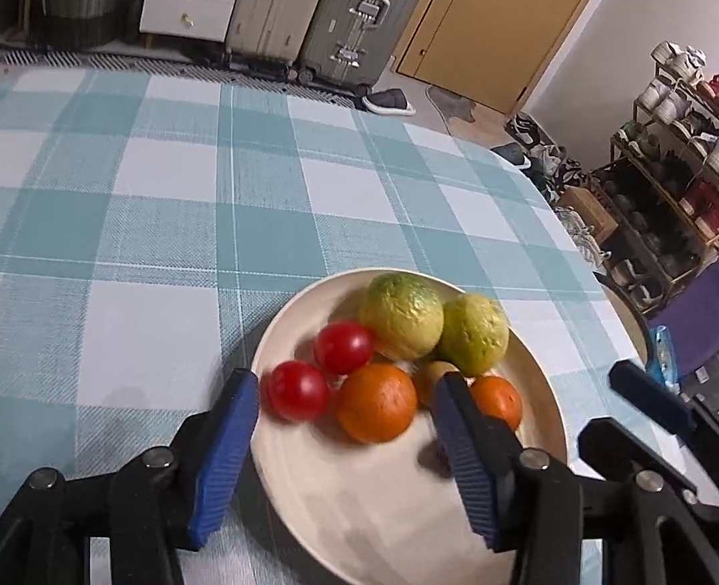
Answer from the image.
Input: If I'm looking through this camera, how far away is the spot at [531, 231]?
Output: approx. 43.7 centimeters
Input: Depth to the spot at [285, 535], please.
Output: approx. 16.3 centimeters
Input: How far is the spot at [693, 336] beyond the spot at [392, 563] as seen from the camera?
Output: approx. 97.2 centimeters
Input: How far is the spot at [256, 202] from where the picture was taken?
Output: approx. 28.9 centimeters
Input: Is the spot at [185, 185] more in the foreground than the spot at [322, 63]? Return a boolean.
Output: true
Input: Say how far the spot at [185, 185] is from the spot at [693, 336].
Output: approx. 163.4 centimeters
